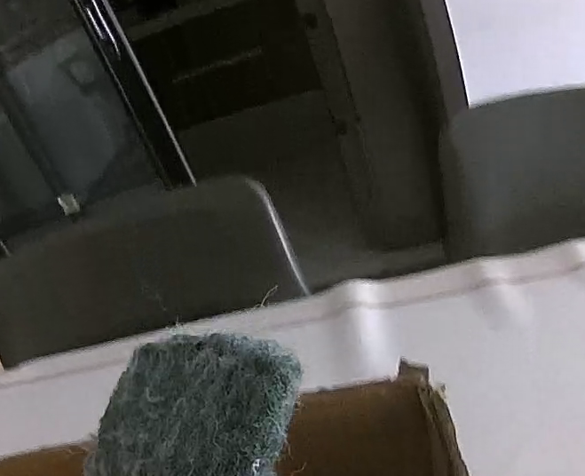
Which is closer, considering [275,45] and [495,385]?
[495,385]

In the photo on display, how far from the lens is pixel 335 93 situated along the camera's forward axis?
1.52 m

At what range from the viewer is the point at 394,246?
5.762 ft

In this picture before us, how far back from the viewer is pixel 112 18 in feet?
4.07

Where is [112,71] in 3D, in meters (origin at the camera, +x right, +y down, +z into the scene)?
(-0.431, -0.441, 1.296)

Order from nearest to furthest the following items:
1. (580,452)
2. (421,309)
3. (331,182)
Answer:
(580,452) < (421,309) < (331,182)

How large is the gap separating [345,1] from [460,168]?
99.4cm

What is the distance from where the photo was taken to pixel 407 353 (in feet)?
1.41

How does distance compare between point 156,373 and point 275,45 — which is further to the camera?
point 275,45

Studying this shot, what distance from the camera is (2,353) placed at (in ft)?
1.90

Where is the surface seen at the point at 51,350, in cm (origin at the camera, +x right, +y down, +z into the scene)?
(-27.6, 12.0, 57.5)

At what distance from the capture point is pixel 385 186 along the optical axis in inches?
65.07

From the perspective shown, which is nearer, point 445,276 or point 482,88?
point 445,276

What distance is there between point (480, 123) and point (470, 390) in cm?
27.5

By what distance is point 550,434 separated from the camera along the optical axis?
0.33 meters

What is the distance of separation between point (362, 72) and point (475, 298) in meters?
1.12

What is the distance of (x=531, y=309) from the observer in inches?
16.96

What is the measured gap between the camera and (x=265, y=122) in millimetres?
3056

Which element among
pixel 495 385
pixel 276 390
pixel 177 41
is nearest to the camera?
pixel 276 390

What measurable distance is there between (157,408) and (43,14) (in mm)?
1377

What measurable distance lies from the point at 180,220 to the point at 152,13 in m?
2.94

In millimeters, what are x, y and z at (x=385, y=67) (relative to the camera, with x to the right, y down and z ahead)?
(259, -477, 1443)

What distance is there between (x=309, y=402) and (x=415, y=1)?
1182 millimetres
